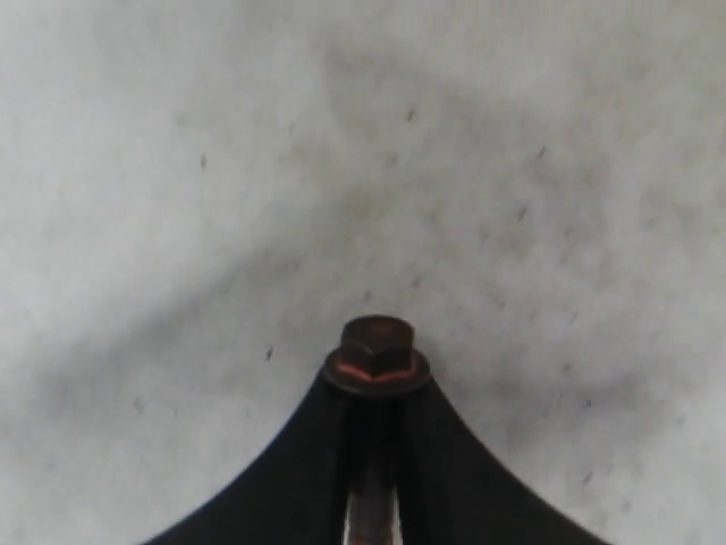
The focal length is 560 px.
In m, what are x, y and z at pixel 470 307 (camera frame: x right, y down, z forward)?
(0.024, 0.014, 0.129)

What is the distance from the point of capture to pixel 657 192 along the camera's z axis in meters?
0.131

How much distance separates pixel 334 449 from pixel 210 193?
0.061 m

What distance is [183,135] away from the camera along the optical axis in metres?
0.115

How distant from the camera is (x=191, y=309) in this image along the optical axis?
12.1cm

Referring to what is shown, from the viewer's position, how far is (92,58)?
4.38 inches

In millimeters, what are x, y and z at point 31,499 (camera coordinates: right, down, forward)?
(-71, 54, 121)

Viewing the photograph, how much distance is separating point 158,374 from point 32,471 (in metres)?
0.034

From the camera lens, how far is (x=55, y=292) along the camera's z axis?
0.383 ft

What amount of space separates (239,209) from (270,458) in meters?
0.056

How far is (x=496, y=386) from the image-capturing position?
0.433 feet

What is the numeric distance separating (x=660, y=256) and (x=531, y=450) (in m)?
0.055

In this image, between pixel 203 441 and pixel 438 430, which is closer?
pixel 438 430

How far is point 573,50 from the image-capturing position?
0.123 metres

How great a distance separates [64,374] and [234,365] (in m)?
0.035

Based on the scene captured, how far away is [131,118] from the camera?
11.4 cm

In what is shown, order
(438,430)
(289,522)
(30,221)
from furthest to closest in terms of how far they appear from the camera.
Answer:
1. (30,221)
2. (438,430)
3. (289,522)

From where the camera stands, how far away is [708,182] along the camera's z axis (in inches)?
5.19

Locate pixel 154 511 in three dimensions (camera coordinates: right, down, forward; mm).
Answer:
(-46, 58, 125)

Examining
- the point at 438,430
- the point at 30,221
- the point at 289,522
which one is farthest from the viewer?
the point at 30,221

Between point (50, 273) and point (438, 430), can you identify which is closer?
point (438, 430)

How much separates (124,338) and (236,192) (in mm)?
39
